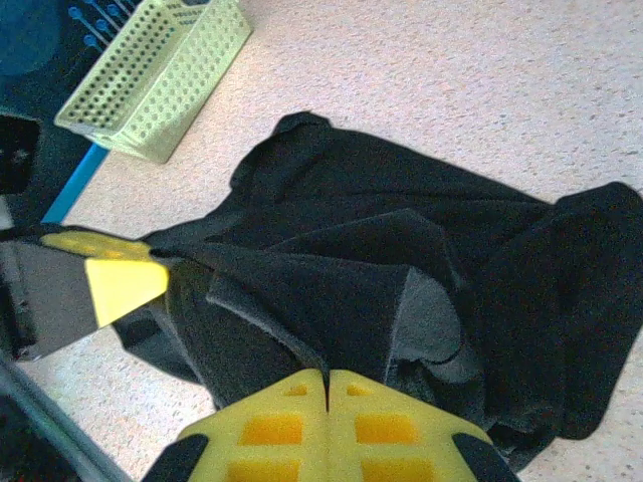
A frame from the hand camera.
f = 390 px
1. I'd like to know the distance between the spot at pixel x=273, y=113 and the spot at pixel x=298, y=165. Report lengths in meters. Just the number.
0.139
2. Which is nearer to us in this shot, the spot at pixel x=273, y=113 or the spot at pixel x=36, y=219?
spot at pixel x=273, y=113
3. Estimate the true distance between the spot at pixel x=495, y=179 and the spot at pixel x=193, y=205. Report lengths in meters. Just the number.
0.359
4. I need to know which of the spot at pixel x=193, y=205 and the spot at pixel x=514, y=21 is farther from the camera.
spot at pixel x=193, y=205
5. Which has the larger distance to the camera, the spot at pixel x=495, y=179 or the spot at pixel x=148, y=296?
spot at pixel x=495, y=179
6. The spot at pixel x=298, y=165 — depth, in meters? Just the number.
0.417
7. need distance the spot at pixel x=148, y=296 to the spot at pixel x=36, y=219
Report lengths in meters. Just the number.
0.626
